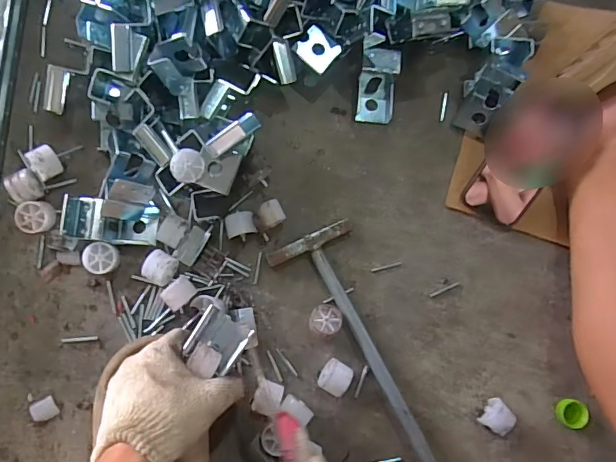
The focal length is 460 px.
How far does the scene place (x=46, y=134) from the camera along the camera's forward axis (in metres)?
0.51

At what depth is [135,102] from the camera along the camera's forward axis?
48.7 centimetres

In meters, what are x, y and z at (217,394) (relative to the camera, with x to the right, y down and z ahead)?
(-0.077, 0.139, 0.384)

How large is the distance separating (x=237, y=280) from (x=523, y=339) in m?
0.34

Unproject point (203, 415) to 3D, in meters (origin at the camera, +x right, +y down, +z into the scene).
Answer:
(-0.085, 0.151, 0.368)

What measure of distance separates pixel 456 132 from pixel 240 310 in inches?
13.57

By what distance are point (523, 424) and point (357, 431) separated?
19.3 cm

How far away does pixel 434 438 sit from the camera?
526 mm

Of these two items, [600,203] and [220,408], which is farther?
[600,203]

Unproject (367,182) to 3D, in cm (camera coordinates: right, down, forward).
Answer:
(7.1, -5.9, 56.1)

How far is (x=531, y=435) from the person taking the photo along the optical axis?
0.54 metres

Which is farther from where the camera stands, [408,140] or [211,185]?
[408,140]

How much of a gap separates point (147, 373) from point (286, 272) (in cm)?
20.5

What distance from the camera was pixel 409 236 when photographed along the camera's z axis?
56.0 cm

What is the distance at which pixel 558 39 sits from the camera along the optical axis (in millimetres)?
618

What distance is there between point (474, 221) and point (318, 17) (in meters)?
0.30

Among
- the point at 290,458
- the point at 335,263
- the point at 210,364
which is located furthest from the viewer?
the point at 335,263

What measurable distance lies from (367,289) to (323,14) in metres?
0.32

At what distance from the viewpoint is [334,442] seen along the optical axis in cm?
51.0

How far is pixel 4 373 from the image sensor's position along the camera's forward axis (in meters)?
0.48

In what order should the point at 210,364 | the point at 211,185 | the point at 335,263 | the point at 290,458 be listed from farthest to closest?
1. the point at 335,263
2. the point at 211,185
3. the point at 210,364
4. the point at 290,458

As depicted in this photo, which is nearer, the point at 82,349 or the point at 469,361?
the point at 82,349

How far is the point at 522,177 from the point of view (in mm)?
541
